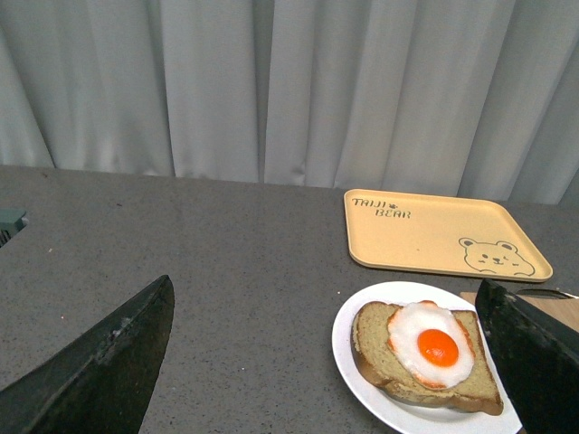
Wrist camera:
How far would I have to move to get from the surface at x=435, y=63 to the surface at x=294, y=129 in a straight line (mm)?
about 265 mm

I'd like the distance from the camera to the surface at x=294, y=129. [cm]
about 68.0 cm

